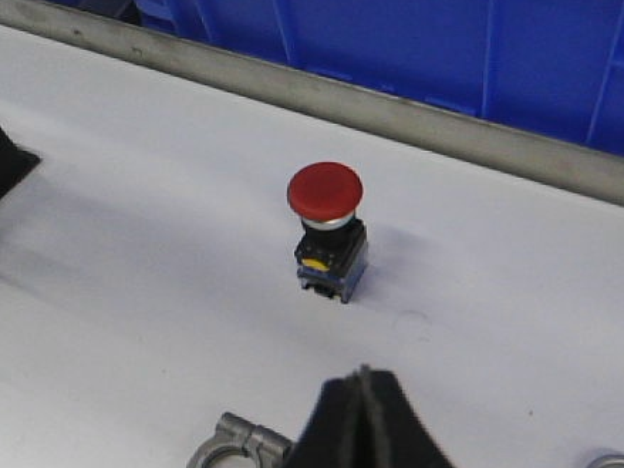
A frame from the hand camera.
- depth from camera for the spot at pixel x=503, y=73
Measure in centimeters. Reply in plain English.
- Measured from the camera, the spot at pixel x=503, y=73 is 40 centimeters away.
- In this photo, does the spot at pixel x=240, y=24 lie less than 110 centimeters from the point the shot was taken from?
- yes
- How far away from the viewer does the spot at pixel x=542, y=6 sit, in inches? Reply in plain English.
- The estimated depth of the spot at pixel x=542, y=6 from the camera is 14 inches.
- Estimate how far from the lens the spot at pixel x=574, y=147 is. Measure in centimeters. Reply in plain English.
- In camera coordinates, the spot at pixel x=574, y=147 has a depth of 40 centimeters.
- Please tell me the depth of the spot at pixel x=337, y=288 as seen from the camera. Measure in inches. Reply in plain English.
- The depth of the spot at pixel x=337, y=288 is 15 inches.
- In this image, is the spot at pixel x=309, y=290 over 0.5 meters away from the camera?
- no
